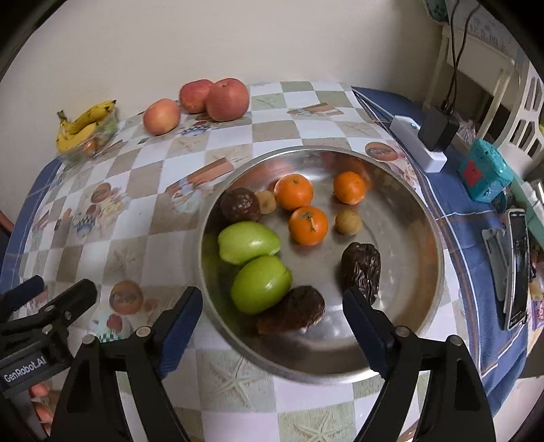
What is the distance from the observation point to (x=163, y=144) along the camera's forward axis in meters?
0.291

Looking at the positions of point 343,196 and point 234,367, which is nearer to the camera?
point 234,367

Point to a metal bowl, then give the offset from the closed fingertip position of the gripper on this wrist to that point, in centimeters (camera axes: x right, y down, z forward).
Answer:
(405, 297), offset (12.6, 2.4, 3.2)

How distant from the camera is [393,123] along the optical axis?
0.922 feet

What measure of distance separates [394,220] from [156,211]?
0.915 ft

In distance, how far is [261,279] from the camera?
0.492ft

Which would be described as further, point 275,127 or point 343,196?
point 275,127

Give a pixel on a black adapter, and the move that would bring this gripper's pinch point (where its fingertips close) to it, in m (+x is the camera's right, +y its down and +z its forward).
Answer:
(427, 141), offset (0.232, -0.175, 0.096)

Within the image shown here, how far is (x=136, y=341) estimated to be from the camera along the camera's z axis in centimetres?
6.1

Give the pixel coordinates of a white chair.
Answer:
[520, 112]

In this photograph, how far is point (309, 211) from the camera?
18.0cm

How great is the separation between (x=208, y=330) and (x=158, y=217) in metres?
0.146

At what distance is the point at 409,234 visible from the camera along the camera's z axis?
0.608 ft

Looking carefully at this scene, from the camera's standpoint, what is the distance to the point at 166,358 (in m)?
0.063

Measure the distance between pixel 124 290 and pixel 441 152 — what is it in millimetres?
471

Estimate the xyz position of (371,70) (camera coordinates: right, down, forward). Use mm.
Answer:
(242, -395, 346)

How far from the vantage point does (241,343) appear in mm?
130

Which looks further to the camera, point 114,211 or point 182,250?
point 114,211

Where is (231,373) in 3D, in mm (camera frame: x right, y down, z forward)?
(-34, 117, 145)

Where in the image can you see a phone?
[517,269]

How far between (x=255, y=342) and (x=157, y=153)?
0.300 meters
